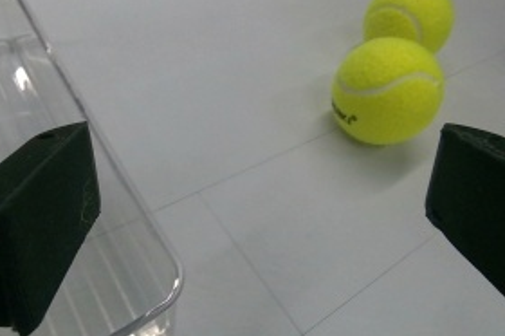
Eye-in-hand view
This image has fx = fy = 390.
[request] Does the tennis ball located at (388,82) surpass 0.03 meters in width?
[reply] yes
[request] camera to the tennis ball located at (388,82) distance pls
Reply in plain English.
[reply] The depth is 0.218 meters.
